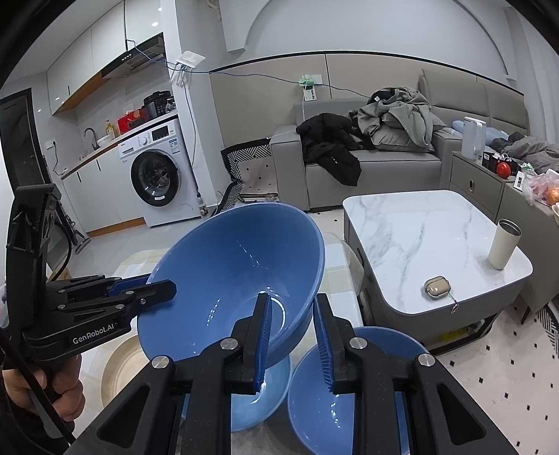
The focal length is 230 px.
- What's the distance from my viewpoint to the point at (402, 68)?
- Roughly 1.66 meters.
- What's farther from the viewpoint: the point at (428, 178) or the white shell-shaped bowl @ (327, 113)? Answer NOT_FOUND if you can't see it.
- NOT_FOUND
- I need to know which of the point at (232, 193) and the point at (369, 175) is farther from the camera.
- The point at (232, 193).
